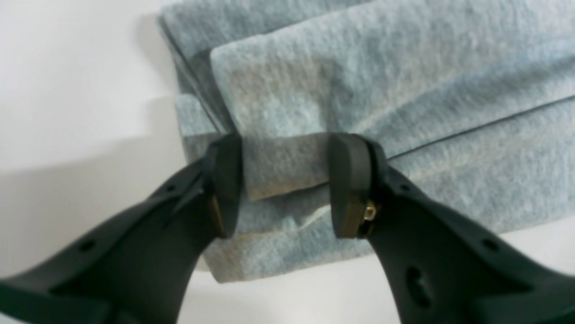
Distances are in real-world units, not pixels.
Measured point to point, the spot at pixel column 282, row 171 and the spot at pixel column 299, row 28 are 2 inches apart.
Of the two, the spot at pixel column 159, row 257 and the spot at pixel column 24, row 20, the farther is the spot at pixel column 24, row 20.
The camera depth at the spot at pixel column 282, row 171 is 4 inches.
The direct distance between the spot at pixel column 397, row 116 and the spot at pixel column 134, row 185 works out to 6 inches.
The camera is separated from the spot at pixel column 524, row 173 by 5 inches.
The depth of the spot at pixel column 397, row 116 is 4 inches.
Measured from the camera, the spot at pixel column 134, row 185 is 6 inches away.
